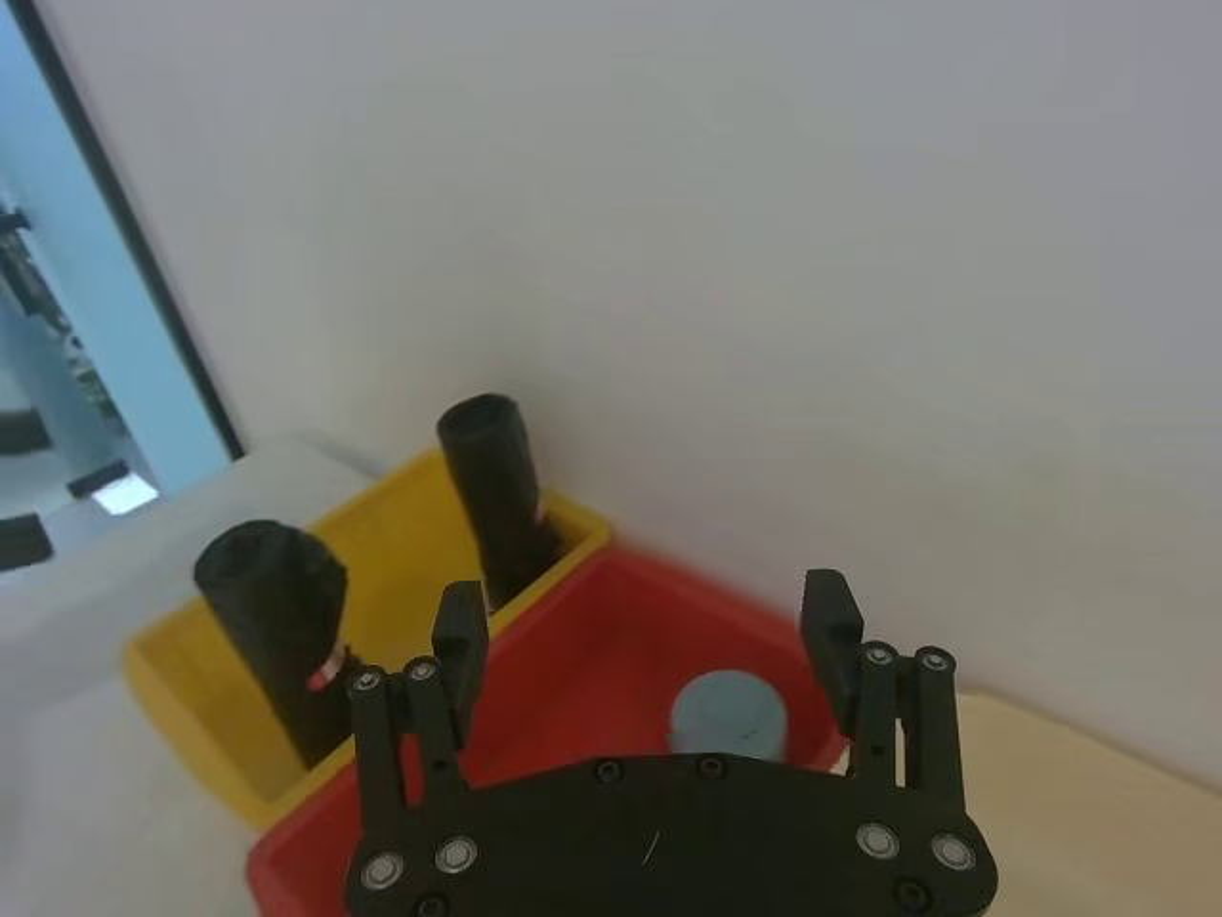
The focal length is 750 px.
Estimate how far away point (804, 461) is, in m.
0.350
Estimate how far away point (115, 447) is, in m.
1.968
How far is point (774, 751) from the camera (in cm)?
30.8
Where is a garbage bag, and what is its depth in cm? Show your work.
Pixel: (283, 619)
Edge pixels: (244, 663), (344, 604)
Span in the image = √((344 - 244)² + (663 - 604)²) = 116 px
Actual span ≈ 5.2 cm
Distance = focal length · actual span / span in the image = 750 · 5.2 / 116 = 33.6 cm
